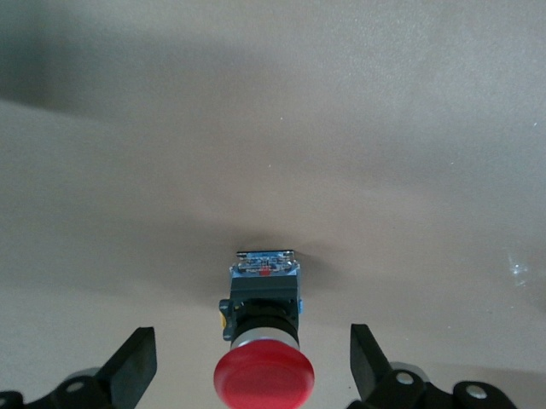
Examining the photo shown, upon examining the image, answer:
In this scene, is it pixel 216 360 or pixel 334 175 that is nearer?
pixel 334 175

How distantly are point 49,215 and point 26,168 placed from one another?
26 mm

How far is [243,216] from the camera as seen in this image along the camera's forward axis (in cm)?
17.8

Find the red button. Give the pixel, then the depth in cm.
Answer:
(264,373), 12.2 cm

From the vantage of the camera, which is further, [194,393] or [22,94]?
[194,393]

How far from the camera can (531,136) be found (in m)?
0.165

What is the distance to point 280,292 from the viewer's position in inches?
6.22

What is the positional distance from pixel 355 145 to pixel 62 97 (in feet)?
0.457

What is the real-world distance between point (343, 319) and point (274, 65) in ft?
0.511

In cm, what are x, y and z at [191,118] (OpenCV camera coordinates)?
(-4.0, -4.3, 15.6)

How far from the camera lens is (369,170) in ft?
0.558

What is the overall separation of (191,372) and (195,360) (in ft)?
0.040

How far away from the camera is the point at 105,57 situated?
0.144 m

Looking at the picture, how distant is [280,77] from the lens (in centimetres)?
15.0

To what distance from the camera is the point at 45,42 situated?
14.1 centimetres

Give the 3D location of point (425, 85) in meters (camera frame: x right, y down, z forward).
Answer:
(0.070, -0.057, 0.153)

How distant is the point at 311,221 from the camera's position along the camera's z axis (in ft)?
0.594

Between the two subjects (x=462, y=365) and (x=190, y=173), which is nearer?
(x=190, y=173)
